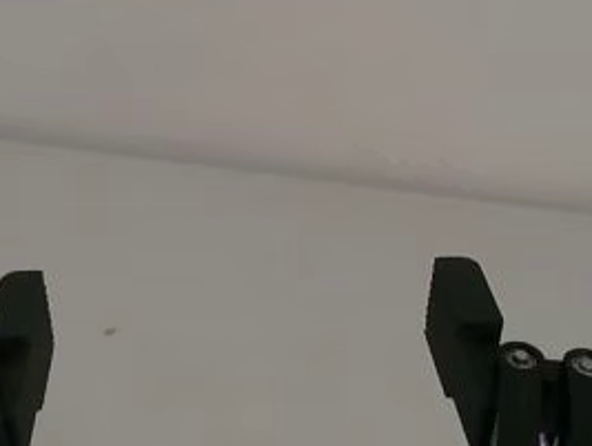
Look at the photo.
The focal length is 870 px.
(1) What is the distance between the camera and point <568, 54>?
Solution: Looking through the camera, point <568, 54> is about 42.9 centimeters away.
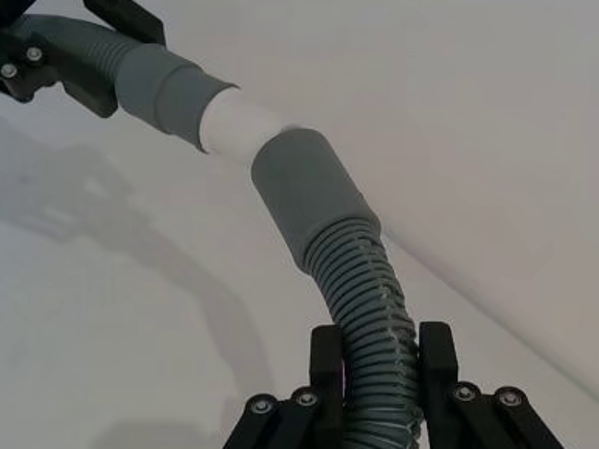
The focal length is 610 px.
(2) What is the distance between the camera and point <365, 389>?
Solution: Looking through the camera, point <365, 389> is about 15.6 centimeters away.
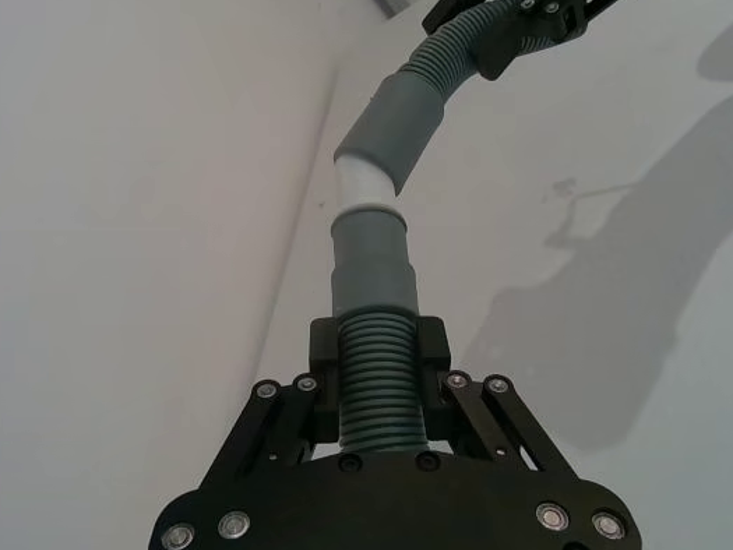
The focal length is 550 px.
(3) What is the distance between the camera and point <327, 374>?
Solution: Looking through the camera, point <327, 374> is about 14.9 centimeters away.
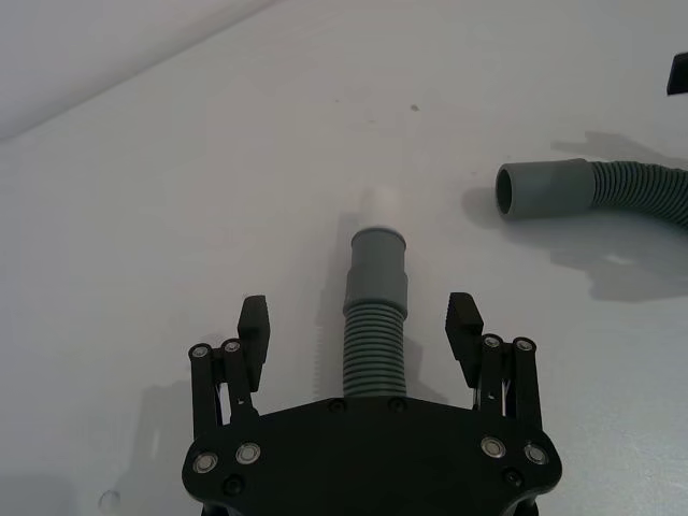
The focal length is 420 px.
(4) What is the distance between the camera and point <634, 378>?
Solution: Looking through the camera, point <634, 378> is about 18.3 centimeters away.
